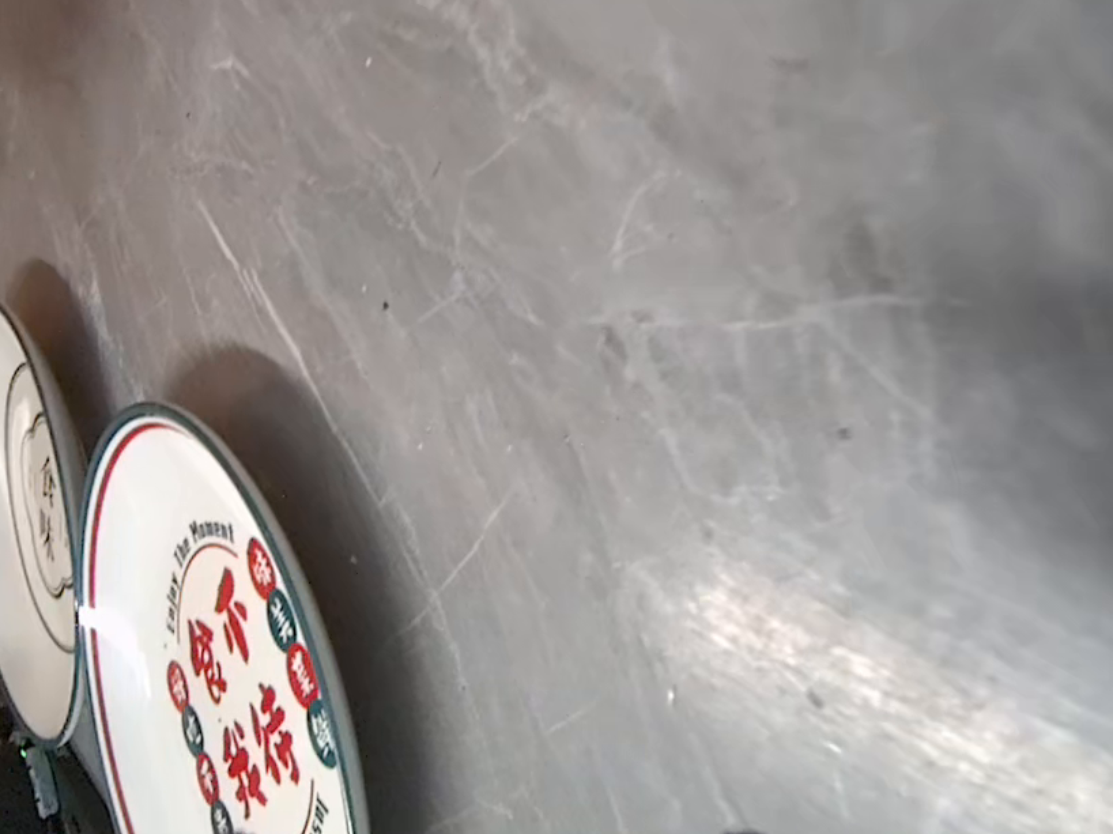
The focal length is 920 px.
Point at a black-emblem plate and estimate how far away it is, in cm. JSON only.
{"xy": [15, 529], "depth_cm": 49.2}
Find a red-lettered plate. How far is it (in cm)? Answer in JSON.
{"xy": [226, 743], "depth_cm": 31.3}
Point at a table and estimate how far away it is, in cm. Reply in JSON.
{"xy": [904, 278], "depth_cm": 13.1}
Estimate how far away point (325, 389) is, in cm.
25.3
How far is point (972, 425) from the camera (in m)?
0.126
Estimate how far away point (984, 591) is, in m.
0.127
